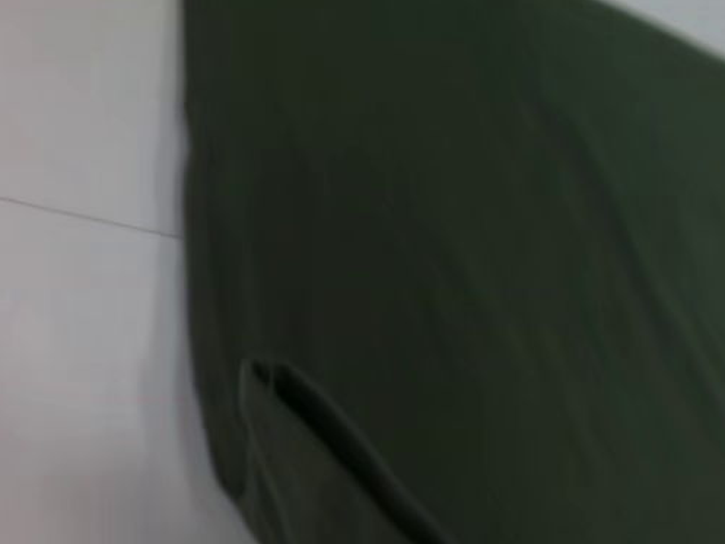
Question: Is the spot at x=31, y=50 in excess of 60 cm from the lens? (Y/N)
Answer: N.

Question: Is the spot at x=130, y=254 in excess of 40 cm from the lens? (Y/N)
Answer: N.

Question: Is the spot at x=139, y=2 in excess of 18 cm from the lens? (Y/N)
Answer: Y.

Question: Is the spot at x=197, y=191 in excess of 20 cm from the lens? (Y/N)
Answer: Y.

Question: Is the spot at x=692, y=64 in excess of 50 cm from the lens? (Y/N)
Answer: Y.

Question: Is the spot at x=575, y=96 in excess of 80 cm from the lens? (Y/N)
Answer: N.

